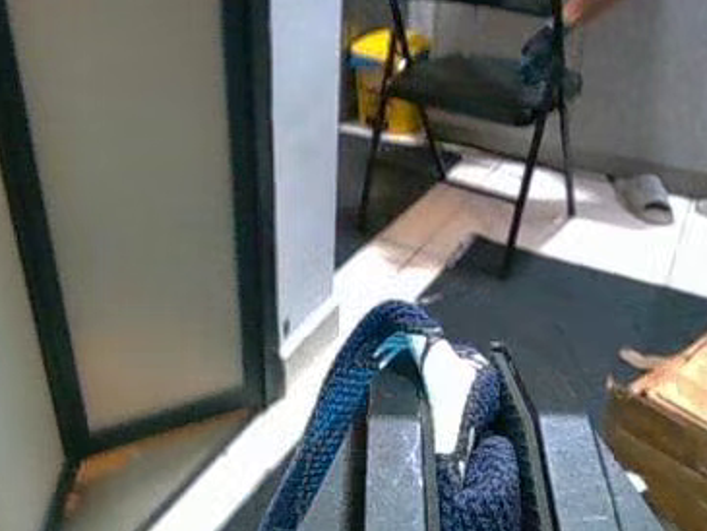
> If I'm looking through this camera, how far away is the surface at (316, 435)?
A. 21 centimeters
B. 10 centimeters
B. 10 centimeters
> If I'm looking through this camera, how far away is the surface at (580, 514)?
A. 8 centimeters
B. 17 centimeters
A. 8 centimeters
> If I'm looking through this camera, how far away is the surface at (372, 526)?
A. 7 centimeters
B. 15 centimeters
A. 7 centimeters
